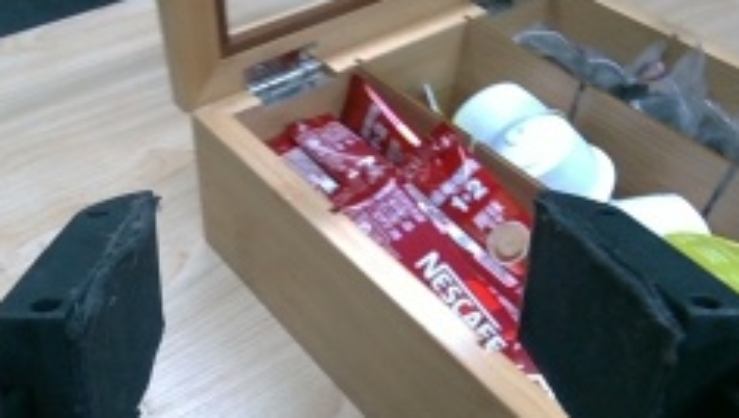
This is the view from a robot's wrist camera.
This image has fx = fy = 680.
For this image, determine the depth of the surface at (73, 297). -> 0.073 metres, roughly.
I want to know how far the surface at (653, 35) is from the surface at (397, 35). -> I get 0.127 metres.
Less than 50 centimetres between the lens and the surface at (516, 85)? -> yep
